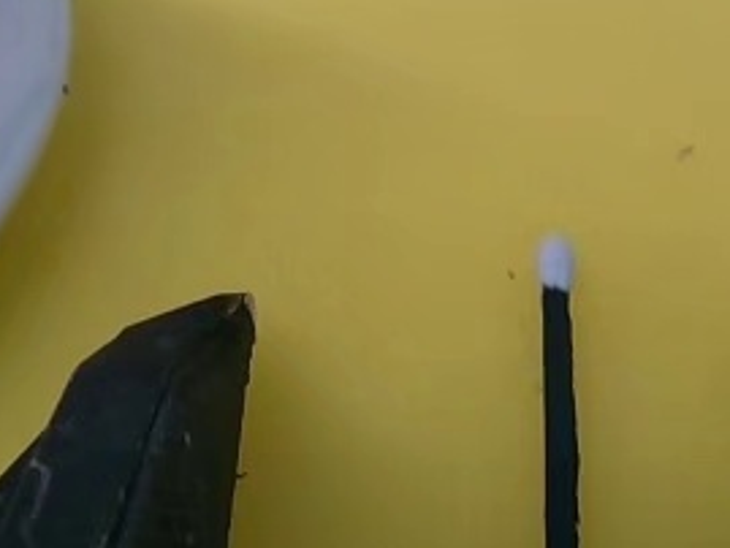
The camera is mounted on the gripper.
Query: Compare point (142, 432) with point (240, 383): which one is closer to the camera?
Result: point (142, 432)
Query: Checking: how far is point (142, 432) from the match at (560, 530), in centimeters? A rough figure will do. Number only.
Result: 4
Query: Depth reading at point (107, 503), in centimeters? A rough figure will do. Number only.
Result: 7
